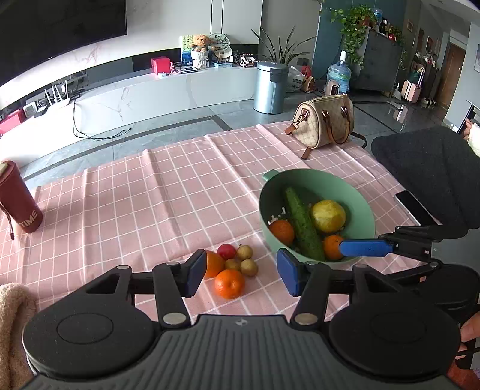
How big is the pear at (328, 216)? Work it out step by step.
Physical span ≈ 6.3 cm
Edges: (323, 199), (335, 234)
Span in pixels = √((335 - 323)² + (234 - 199)²) = 37 px
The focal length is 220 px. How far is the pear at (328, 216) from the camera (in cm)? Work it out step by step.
Depth = focal length × physical span / span in pixels = 220 × 6.3 / 37 = 37.5 cm
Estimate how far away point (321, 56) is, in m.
2.10
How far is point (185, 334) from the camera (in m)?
0.05
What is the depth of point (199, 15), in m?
1.31
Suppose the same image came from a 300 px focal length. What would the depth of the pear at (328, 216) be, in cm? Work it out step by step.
Depth = focal length × physical span / span in pixels = 300 × 6.3 / 37 = 51.1 cm
